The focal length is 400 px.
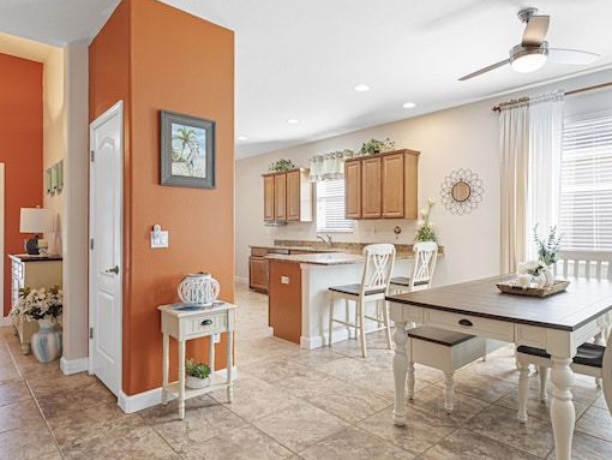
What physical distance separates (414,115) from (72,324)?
15.5ft

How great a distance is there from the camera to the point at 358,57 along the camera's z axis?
12.2 feet

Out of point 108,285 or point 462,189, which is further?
point 462,189

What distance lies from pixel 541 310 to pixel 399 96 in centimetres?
337

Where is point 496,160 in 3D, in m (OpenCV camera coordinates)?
(2.25, -0.83, 4.72)

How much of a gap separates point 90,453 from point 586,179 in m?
4.78

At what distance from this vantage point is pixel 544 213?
167 inches

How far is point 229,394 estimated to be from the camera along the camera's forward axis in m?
2.83

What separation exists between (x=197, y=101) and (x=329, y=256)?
8.07 ft

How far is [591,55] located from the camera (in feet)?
9.35

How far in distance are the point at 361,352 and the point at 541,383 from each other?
5.09 ft

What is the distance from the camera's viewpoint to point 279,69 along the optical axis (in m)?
4.06

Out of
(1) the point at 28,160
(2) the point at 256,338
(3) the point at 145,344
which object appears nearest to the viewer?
(3) the point at 145,344

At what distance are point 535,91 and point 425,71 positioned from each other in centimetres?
141

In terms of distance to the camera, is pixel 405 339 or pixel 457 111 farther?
pixel 457 111

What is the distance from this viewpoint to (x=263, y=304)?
649cm

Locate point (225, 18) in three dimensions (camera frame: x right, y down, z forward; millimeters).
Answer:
(-602, -1577, 3023)

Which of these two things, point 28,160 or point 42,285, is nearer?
point 42,285

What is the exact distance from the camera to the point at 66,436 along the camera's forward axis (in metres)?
2.39

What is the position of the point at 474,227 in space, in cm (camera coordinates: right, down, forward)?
(209, -3, 495)

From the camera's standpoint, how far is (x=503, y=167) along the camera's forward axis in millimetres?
4574

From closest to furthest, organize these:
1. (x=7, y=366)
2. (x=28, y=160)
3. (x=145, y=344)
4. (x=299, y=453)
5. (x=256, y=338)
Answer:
(x=299, y=453) → (x=145, y=344) → (x=7, y=366) → (x=256, y=338) → (x=28, y=160)

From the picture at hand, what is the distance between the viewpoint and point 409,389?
9.28 feet
